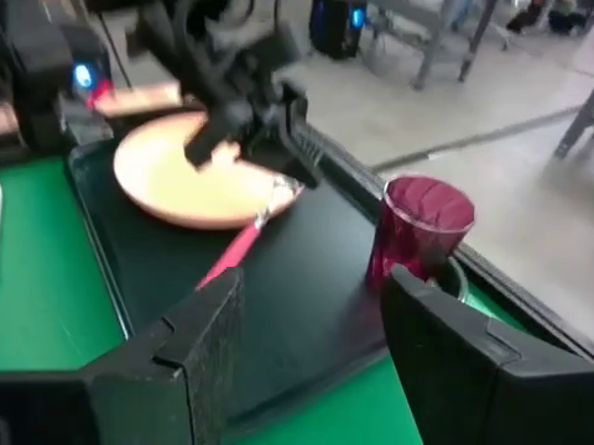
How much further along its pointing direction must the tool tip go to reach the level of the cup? approximately 9.9in
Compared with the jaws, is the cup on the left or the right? right
